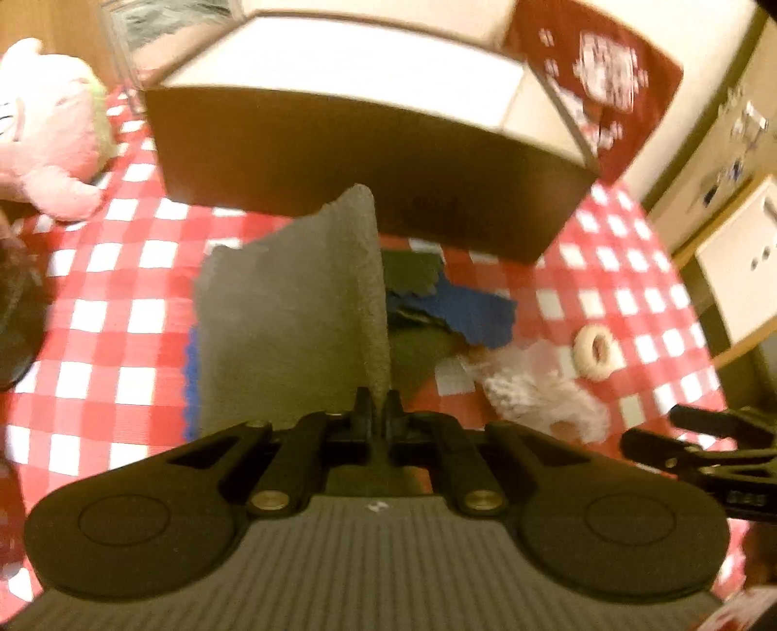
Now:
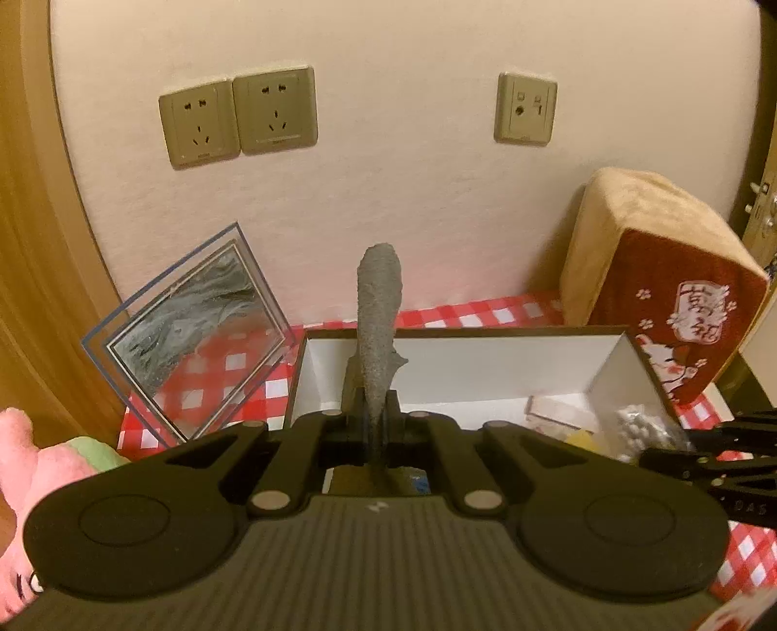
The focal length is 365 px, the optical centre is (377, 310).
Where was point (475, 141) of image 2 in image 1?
out of view
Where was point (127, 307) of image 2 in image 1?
out of view
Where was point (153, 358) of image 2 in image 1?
[143, 27]
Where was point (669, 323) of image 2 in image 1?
[575, 71]
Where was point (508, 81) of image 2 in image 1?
out of view
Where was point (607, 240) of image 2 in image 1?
out of view
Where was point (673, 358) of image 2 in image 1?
[584, 112]
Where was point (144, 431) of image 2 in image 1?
[112, 107]
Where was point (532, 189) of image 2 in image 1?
out of view
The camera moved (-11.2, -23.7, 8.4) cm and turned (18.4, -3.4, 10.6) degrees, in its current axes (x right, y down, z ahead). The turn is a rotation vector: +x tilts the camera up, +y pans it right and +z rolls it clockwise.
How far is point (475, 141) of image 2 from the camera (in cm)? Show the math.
Same point in image 1: out of view, so can't triangulate
Depth by eye ≈ 40.1 cm
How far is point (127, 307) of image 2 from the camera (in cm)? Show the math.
Same point in image 1: out of view, so can't triangulate
Depth by eye ≈ 27.8 cm
